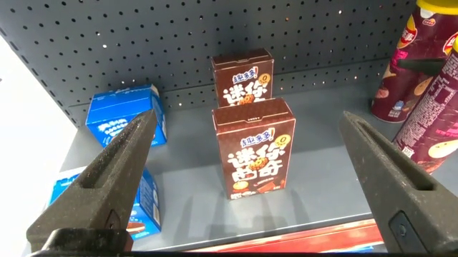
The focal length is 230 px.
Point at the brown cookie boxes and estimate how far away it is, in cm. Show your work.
Pixel: (254, 146)
Opposite edges: (220, 154), (292, 141)
Apparent size = √((292 − 220)² + (154 − 141)²) = 73 px
True size ≈ 9.6 cm
Distance = focal length × true size ÷ apparent size = 230 × 9.6 ÷ 73 = 30.2 cm
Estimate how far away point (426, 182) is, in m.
0.079
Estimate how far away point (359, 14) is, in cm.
42.5
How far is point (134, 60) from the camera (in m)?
0.446
